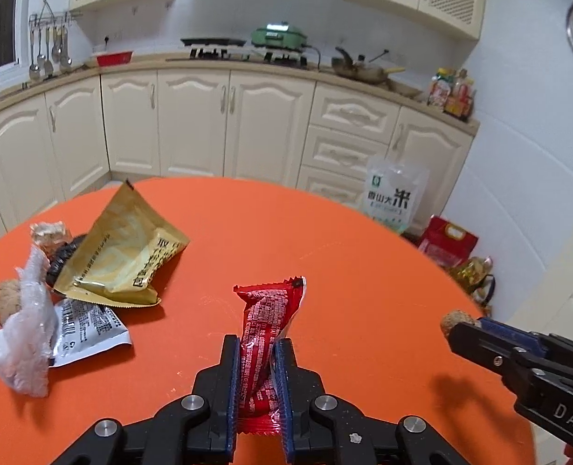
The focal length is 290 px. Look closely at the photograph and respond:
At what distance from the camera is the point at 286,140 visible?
4.475 ft

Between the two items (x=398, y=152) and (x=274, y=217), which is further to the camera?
(x=398, y=152)

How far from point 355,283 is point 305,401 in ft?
0.625

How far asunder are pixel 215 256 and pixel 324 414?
202mm

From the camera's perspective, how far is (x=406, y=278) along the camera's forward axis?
0.908 ft

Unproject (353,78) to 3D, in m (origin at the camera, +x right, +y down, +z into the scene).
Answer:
(0.337, -0.755, 1.274)

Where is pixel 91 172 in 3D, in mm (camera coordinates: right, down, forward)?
(-1098, -389, 1410)

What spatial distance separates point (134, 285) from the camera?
19.0 centimetres

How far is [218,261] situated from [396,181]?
3.987ft

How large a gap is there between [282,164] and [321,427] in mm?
1426

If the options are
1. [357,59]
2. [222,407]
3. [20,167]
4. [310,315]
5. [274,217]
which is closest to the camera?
[222,407]

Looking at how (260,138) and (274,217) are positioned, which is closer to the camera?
(274,217)

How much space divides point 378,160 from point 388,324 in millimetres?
1221

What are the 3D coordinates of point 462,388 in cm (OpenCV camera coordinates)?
(14.6, 11.6, 18.1)

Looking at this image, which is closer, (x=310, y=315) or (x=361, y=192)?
(x=310, y=315)

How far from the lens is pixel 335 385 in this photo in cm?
17.5

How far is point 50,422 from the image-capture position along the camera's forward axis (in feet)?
0.360

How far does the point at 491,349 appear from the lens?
0.129m

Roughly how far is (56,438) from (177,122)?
1506 millimetres

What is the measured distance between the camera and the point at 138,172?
1.570m

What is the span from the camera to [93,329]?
0.163m

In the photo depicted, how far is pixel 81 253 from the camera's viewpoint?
188mm

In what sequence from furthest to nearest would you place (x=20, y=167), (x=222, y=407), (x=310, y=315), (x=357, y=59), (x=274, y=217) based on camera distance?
(x=357, y=59)
(x=20, y=167)
(x=274, y=217)
(x=310, y=315)
(x=222, y=407)
